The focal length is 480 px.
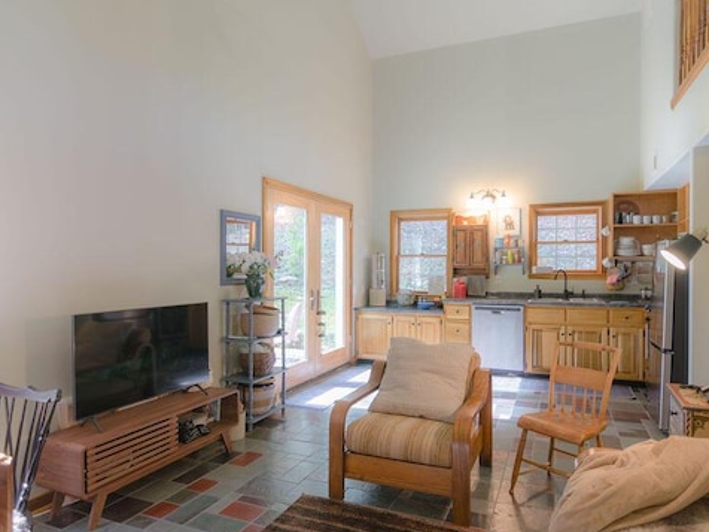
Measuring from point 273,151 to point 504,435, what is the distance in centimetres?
346

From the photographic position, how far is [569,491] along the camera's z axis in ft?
6.25

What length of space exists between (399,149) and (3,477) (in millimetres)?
6401

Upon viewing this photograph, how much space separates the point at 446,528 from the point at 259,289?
101 inches

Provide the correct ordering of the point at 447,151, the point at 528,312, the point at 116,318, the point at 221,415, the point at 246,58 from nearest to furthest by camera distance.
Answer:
1. the point at 116,318
2. the point at 221,415
3. the point at 246,58
4. the point at 528,312
5. the point at 447,151

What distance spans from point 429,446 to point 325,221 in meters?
3.89

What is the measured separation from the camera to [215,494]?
3001 mm

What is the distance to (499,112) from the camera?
6696 millimetres

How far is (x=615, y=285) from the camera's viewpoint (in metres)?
6.01

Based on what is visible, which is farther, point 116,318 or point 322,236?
point 322,236

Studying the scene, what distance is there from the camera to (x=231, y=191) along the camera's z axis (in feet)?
14.5

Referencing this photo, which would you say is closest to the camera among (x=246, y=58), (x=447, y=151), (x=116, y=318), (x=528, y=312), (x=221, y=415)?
(x=116, y=318)

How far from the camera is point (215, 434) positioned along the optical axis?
356 cm

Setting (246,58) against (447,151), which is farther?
(447,151)

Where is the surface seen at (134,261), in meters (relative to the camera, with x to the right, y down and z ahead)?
(-1.53, -0.03, 3.47)

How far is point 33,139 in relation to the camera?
2.86 meters

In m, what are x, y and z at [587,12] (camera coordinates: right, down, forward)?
(3.03, -3.28, 6.15)

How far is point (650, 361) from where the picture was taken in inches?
181

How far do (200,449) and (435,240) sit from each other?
452cm

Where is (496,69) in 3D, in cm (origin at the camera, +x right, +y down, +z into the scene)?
(200, -276, 672)

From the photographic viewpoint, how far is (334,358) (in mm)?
6242

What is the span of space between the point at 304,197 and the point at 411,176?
2.27 metres

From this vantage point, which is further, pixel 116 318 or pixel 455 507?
pixel 116 318
